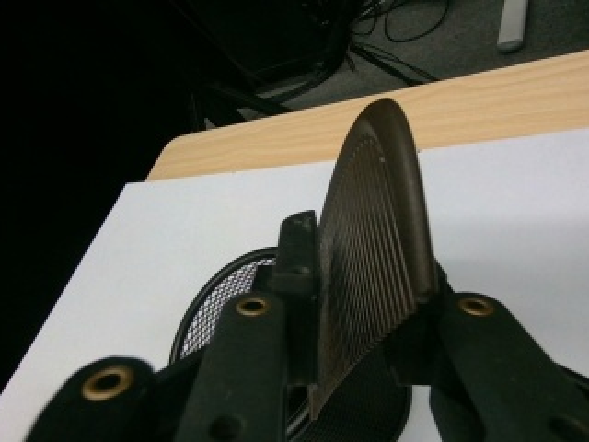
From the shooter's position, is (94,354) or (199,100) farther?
(199,100)

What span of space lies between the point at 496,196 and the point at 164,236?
1.053 ft

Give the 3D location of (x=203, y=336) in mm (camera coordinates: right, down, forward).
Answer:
(-46, 58, 203)

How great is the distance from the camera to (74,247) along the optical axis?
1205 mm

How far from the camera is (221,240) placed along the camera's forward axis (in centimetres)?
37.5

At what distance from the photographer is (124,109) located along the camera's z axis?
1.372 metres

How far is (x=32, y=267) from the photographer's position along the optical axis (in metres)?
1.102

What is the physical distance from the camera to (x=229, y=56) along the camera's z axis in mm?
1474

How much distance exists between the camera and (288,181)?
370mm

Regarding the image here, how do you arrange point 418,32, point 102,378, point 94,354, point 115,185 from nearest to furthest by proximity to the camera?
point 102,378 < point 94,354 < point 115,185 < point 418,32

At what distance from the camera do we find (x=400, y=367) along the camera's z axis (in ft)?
0.264

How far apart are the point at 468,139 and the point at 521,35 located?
1064 mm

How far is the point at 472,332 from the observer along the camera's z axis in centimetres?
6.9

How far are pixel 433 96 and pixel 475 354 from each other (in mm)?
336

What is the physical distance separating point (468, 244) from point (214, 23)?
1.405 metres

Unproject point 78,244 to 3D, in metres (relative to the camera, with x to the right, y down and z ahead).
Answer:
(-0.644, 0.069, 1.213)

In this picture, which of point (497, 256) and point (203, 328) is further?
point (497, 256)
